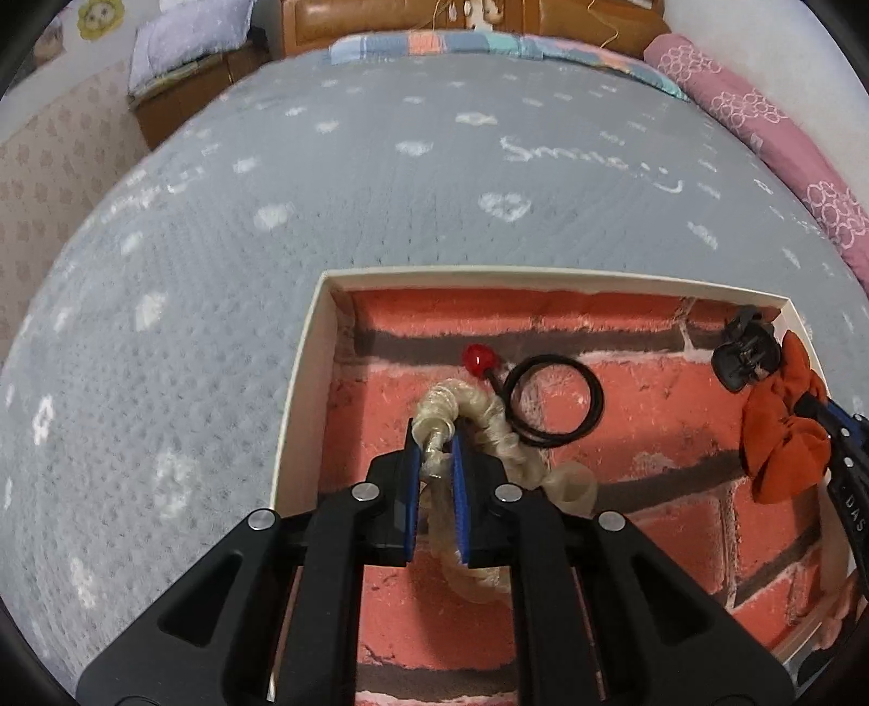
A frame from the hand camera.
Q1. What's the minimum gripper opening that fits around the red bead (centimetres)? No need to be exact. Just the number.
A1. 2

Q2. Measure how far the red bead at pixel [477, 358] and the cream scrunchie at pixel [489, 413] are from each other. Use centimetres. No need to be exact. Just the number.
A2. 3

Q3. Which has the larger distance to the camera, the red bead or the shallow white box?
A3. red bead

